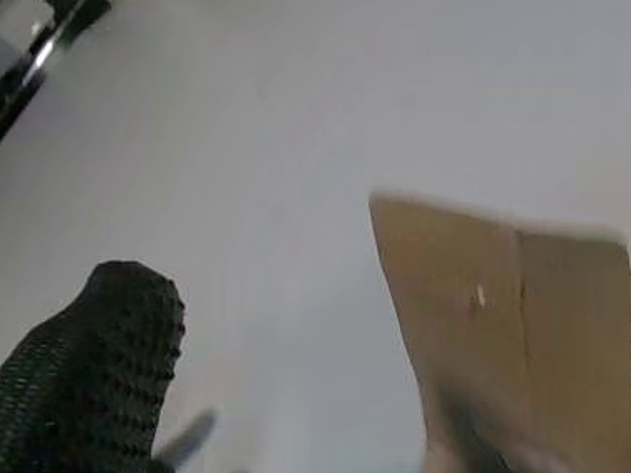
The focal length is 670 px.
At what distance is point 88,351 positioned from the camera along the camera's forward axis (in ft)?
0.245

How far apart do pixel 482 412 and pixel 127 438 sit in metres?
0.077

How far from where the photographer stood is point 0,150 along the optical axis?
0.858 m

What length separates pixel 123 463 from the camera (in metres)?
0.079

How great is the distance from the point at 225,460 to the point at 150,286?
0.495ft

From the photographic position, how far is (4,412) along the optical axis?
0.218 feet

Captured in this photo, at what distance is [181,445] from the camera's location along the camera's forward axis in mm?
248

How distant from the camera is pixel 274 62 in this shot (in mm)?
414

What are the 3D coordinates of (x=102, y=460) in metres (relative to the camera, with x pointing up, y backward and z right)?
(-0.024, -0.074, -0.023)

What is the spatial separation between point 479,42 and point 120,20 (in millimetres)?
695

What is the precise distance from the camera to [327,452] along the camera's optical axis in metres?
0.195

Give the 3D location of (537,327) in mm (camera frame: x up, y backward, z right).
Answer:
(-15, -108, 37)

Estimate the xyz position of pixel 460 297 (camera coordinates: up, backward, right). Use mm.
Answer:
(-11, -119, 26)

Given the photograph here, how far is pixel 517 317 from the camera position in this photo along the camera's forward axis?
110mm

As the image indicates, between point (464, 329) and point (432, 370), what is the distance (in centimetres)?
1.9

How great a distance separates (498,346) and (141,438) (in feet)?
0.209

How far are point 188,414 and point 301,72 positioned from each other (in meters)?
0.202

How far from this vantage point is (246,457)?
8.62 inches
